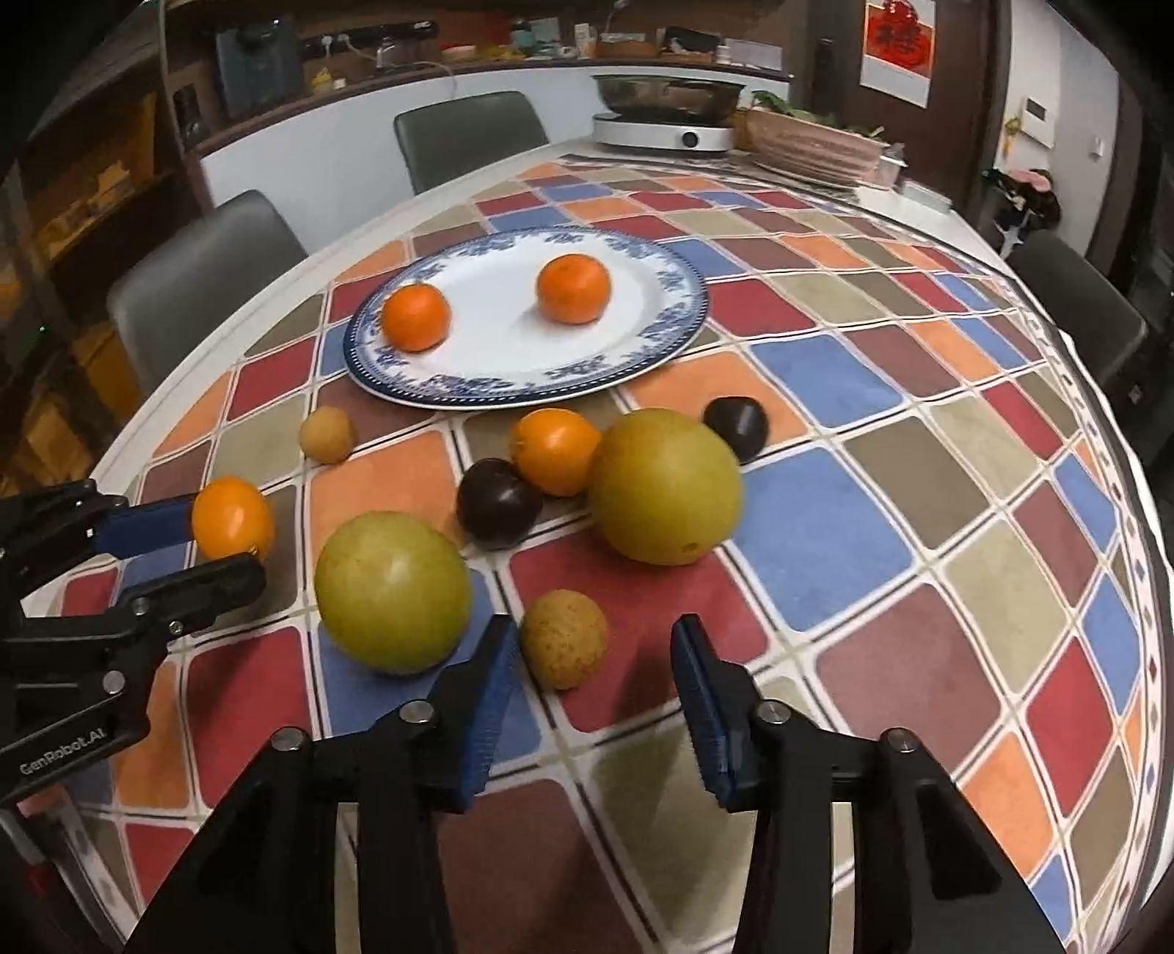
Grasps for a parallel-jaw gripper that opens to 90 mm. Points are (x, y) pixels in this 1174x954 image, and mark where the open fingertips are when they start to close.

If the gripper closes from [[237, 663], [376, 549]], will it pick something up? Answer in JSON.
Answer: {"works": false, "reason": "finger_hits_object"}

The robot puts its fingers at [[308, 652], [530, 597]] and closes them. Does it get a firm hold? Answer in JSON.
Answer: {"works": true}

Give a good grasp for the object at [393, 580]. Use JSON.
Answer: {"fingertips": [[335, 685], [484, 535]]}

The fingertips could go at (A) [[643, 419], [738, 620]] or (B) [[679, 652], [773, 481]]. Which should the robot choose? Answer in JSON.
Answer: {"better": "A", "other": "slips"}

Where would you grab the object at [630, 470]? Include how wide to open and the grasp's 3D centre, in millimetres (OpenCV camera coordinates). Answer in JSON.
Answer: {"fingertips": [[565, 544], [745, 488]], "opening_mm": 65, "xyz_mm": [22, 3, 146]}

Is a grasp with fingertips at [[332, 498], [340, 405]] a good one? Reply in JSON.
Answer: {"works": true}

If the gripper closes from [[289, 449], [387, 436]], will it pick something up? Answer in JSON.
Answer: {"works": true}

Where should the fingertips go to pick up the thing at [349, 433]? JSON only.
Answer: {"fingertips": [[308, 489], [353, 411]]}

